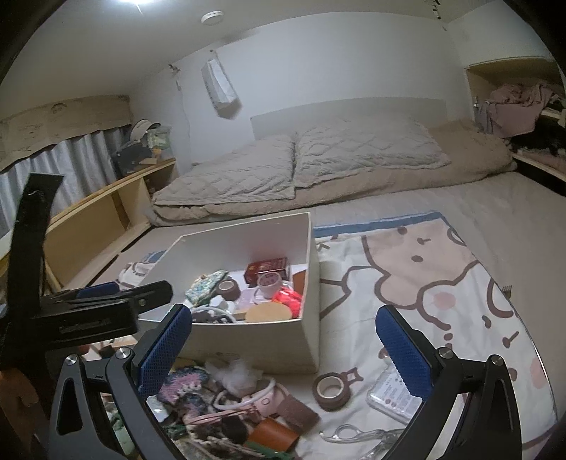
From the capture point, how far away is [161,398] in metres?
0.166

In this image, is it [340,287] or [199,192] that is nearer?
[340,287]

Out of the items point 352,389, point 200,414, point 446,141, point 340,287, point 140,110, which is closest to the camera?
point 200,414

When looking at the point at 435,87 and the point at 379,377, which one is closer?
the point at 379,377

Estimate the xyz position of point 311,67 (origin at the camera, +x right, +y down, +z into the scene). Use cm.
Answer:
(14.0, -91.9, 86.2)

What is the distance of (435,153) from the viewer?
0.688 metres

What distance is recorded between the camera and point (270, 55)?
842 mm

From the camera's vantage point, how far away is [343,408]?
0.609 feet

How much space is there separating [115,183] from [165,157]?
17.07 inches

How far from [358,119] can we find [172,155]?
112.2cm

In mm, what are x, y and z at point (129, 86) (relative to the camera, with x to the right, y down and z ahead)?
(-1039, -1046, 888)

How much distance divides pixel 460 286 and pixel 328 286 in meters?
0.242

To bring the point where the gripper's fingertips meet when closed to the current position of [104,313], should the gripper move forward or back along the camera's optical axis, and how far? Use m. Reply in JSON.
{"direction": "back", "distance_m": 0.042}

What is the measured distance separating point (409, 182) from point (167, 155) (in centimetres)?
131.4

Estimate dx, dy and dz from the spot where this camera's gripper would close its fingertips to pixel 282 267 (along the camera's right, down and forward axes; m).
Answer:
(-0.006, 0.011, 0.292)

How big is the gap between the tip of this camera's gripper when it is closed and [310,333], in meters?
0.112

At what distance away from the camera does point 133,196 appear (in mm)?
986

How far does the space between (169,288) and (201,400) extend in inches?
5.65

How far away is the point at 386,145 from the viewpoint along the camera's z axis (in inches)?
29.61

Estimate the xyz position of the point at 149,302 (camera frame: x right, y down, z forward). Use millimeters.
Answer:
(-94, 41, 127)

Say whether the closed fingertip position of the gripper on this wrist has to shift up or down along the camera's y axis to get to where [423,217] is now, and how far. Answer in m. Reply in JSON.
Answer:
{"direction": "up", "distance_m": 0.108}

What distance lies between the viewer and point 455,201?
54.7cm

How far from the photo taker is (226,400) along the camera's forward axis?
20.9cm

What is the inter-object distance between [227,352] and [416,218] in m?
0.541

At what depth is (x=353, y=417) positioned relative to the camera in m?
0.172

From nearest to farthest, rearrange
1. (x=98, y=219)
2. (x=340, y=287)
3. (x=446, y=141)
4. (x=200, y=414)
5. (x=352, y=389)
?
(x=200, y=414), (x=352, y=389), (x=340, y=287), (x=446, y=141), (x=98, y=219)
